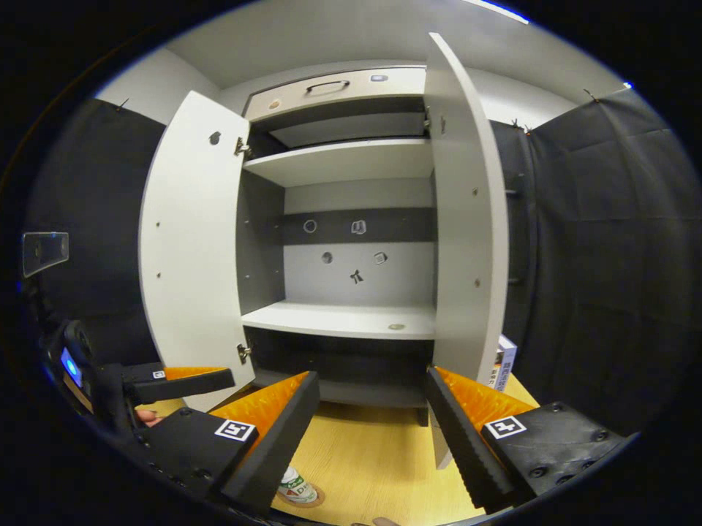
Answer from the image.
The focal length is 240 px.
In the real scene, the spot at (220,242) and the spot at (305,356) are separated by 53 cm, point to point.
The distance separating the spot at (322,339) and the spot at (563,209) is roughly 125 cm.
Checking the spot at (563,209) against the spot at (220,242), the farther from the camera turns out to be the spot at (563,209).
